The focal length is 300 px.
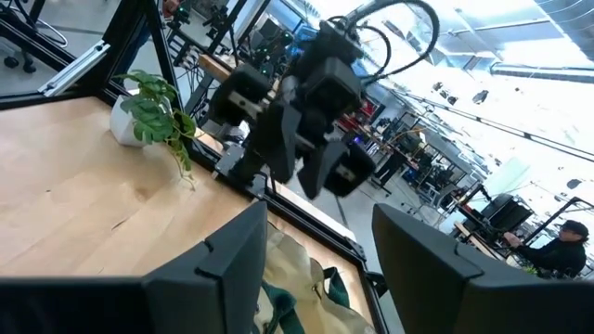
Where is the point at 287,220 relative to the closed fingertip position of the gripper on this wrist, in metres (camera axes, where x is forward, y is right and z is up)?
(0.601, -0.029, -0.111)

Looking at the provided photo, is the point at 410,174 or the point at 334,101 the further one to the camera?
the point at 410,174

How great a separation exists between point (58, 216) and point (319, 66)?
0.344 meters

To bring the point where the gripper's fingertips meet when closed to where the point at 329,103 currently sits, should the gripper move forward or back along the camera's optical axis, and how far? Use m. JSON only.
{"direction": "forward", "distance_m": 0.207}

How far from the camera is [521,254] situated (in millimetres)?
3185

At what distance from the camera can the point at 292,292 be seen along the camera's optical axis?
0.339 metres

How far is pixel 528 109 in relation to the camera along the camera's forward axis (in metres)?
4.257

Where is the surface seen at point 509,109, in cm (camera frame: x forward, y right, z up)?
(453.1, 325.7, 84.4)

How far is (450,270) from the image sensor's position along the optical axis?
61 millimetres

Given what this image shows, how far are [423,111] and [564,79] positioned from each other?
96.21 inches

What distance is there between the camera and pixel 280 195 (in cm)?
76.1

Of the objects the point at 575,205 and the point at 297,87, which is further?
the point at 575,205

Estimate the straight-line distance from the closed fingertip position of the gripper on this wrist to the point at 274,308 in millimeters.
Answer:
169

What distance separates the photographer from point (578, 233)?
9.424ft

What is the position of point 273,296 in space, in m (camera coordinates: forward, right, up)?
(0.243, -0.018, -0.106)

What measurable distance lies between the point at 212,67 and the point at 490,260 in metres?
1.900

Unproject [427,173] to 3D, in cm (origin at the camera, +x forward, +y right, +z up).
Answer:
(546.0, 241.0, -13.8)

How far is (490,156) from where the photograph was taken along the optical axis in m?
4.899

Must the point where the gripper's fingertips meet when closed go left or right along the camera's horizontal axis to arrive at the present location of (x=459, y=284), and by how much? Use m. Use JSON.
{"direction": "right", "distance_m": 0.022}

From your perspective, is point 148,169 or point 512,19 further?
point 512,19

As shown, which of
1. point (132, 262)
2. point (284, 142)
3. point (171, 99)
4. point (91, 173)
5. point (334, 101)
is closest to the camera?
point (284, 142)

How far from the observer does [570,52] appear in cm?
310.5

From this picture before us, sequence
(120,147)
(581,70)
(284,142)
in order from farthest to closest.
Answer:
(581,70) > (120,147) > (284,142)

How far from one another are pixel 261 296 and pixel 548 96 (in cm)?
496.2

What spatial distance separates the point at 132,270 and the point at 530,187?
16.134ft

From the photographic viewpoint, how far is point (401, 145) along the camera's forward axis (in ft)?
18.529

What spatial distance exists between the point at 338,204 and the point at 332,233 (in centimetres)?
338.7
